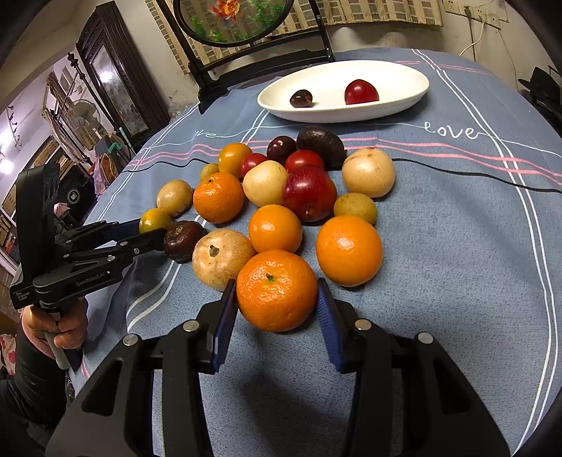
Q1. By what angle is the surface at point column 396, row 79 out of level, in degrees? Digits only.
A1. 25

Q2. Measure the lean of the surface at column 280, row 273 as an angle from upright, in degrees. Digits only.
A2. 73

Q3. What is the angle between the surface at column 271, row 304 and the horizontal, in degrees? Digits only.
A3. 33

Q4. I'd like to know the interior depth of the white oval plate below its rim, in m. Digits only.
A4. 0.031

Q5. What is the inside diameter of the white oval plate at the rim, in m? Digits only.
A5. 0.242

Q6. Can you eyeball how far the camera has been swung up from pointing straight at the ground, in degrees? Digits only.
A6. 41

